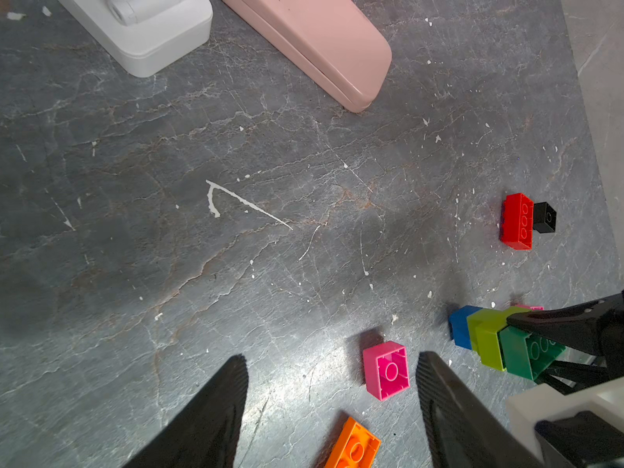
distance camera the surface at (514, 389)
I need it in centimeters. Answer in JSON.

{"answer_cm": 30.9}

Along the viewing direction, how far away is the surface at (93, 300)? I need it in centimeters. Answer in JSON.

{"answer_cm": 15.8}

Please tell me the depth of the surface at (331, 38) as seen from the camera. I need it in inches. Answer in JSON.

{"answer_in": 8.0}

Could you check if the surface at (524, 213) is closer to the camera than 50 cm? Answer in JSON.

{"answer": true}

